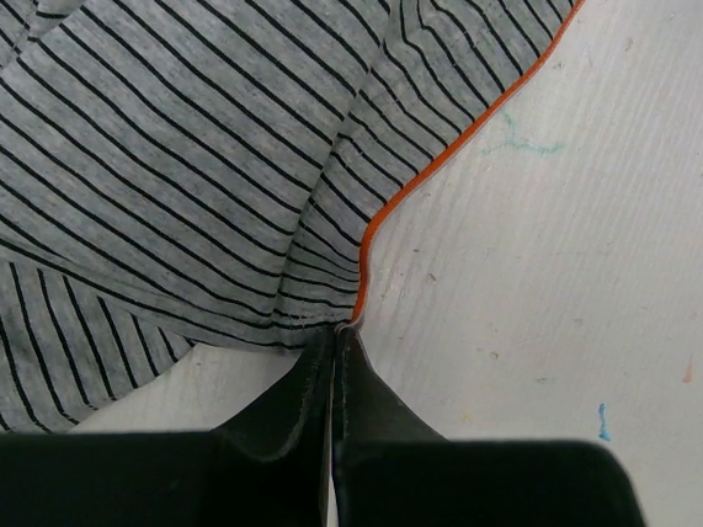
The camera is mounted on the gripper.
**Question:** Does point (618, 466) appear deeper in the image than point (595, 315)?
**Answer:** No.

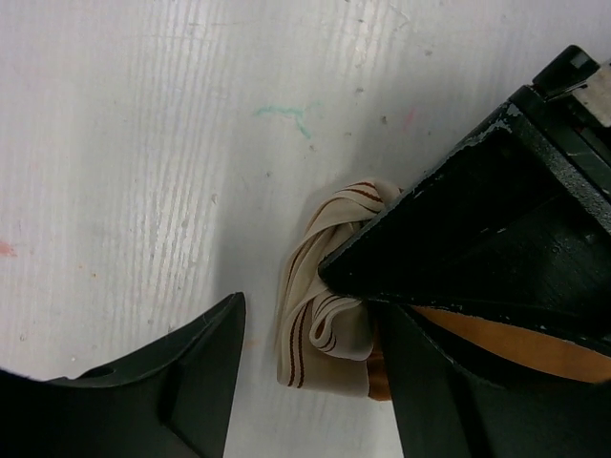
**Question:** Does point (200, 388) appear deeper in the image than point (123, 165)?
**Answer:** No.

